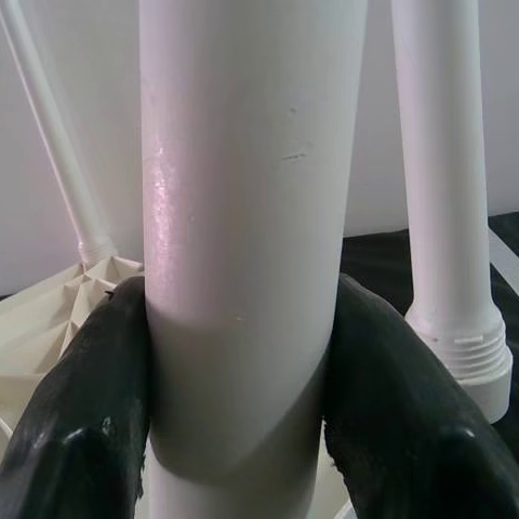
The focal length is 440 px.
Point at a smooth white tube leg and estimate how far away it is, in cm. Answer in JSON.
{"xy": [251, 80], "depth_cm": 6.0}
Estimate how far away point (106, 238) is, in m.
0.608
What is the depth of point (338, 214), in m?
0.071
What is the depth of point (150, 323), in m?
0.076
